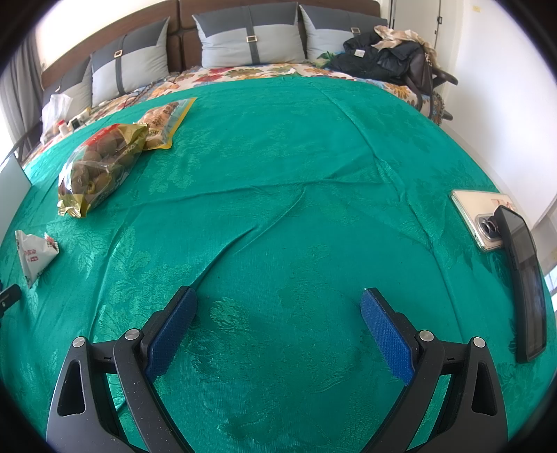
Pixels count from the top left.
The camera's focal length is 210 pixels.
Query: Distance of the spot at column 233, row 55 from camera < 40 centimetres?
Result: nope
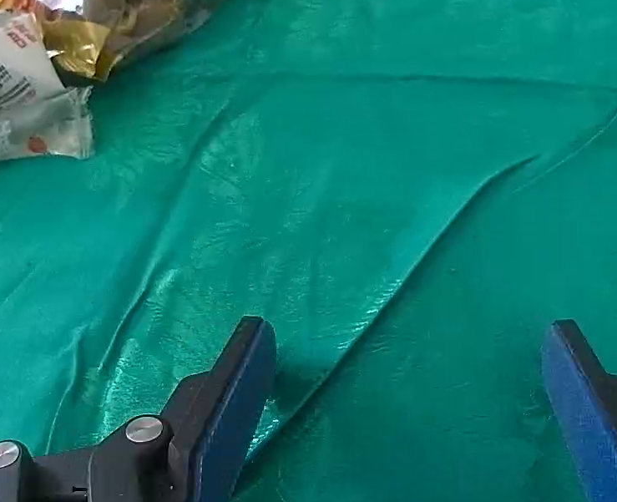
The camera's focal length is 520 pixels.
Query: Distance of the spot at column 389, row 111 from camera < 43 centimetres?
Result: yep
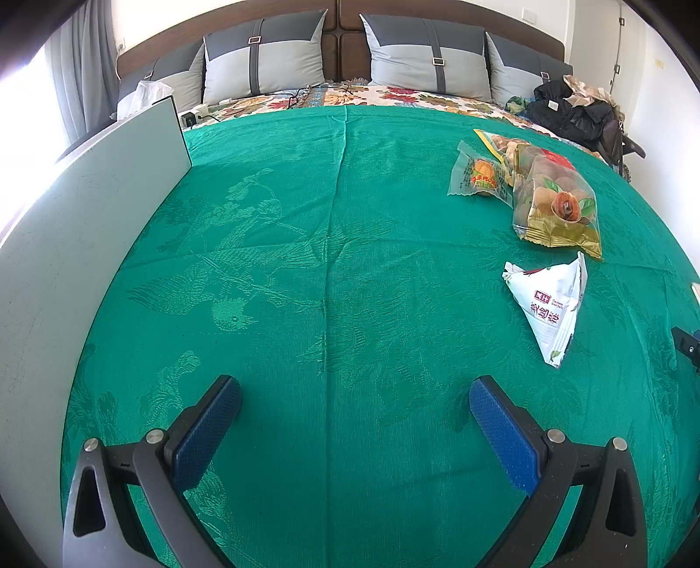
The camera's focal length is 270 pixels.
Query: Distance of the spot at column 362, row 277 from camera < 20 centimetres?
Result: yep
